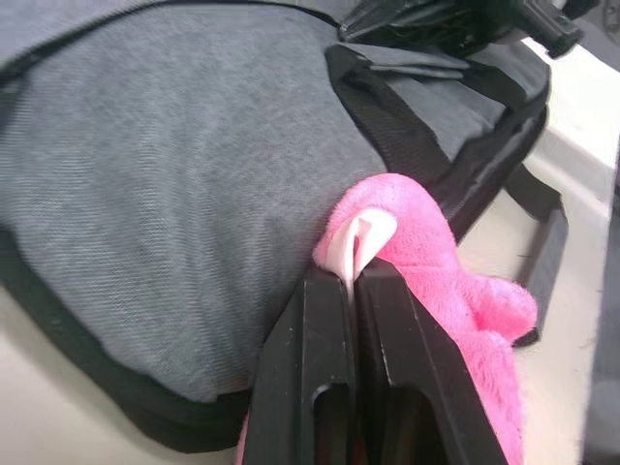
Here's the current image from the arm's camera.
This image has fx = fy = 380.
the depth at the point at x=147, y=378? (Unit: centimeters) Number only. 8.1
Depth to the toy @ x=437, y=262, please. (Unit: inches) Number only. 3.9
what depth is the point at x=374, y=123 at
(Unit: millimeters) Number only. 124
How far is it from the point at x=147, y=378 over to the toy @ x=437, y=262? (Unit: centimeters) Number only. 7.4
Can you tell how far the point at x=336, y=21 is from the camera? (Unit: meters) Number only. 0.153
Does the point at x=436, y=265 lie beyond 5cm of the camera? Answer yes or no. Yes.
